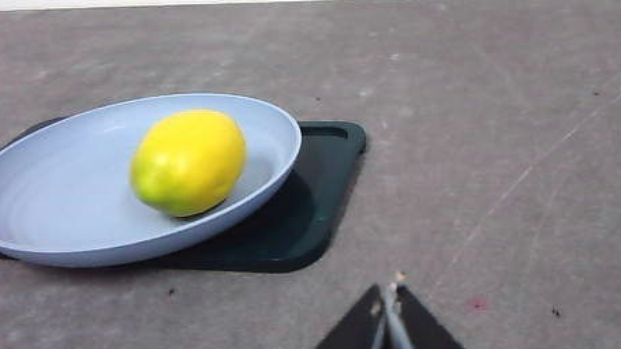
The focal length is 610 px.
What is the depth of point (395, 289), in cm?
30.6
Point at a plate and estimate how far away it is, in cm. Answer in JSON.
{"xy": [51, 201], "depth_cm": 39.2}
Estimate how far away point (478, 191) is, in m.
0.388
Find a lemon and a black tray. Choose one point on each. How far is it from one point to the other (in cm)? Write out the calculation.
Lemon: pixel (190, 157), depth ≈ 34.0 cm
Black tray: pixel (284, 237), depth ≈ 34.7 cm
Gap in the image plane ≈ 6.8 cm
Depth gap = 34.7 - 34.0 = 0.7 cm
Straight-line distance = sqrt(gap in the image plane^2 + depth gap^2) = sqrt(6.8^2 + 0.7^2) = 6.8 cm
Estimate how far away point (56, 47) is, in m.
0.684
